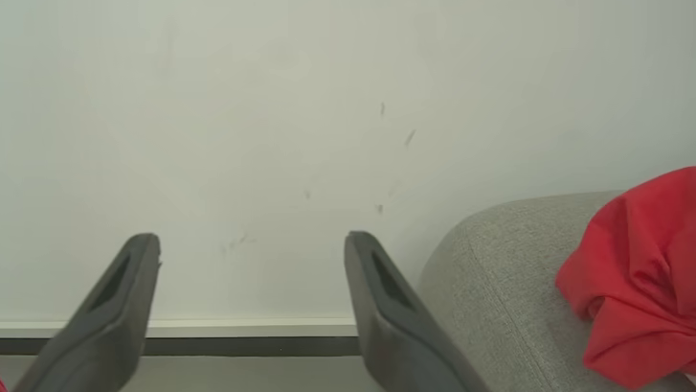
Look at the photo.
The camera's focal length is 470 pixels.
**What distance is the wall seen at 269,45 from the camera at? In mm, please. Answer in a sentence.**
From the viewpoint of this photo, the wall seen at 269,45 is 507 mm away.

**Depth estimate for the surface at 106,54, please. In mm, please. Answer in a sentence.**
The camera is separated from the surface at 106,54 by 491 mm.

**how far away is the surface at 149,121 from the camera in this shot
In mm, please. Answer in a sentence.**
The z-distance from the camera to the surface at 149,121 is 528 mm.

**distance camera the surface at 684,110
In mm, please. Answer in a sentence.**
The surface at 684,110 is at a depth of 577 mm.

**If you stretched a string from the surface at 693,113 straight to the surface at 684,110, how long would it be? In mm, please. Answer in a sentence.**
The distance separating the surface at 693,113 and the surface at 684,110 is roughly 12 mm.

